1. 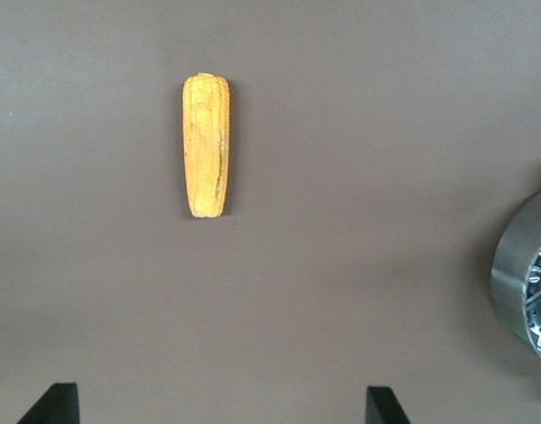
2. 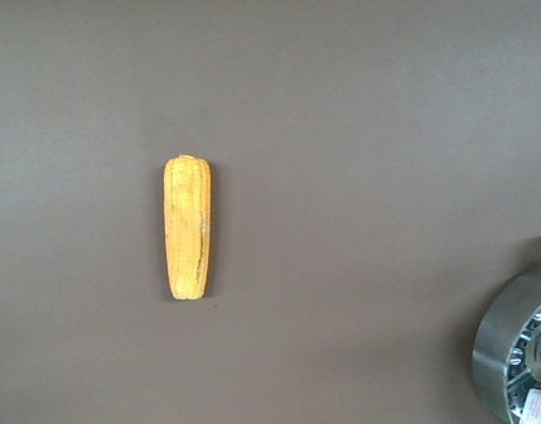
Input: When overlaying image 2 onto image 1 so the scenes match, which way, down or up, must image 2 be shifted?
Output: up
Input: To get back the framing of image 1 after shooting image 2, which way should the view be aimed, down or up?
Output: down
